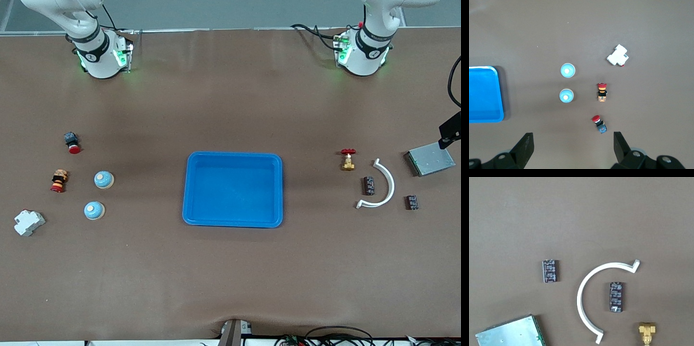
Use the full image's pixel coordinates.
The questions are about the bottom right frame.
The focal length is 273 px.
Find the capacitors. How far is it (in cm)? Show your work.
Position in the image: (550, 271)
Endpoints: (550, 259), (550, 282)
Apparent span = 282 − 259 = 23 px
Real span ≈ 4.9 cm
Distance from the camera = focal length × real span / apparent span = 273 × 4.9 / 23 = 58.2 cm
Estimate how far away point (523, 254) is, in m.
0.60
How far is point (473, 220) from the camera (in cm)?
59.3
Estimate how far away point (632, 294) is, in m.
0.60
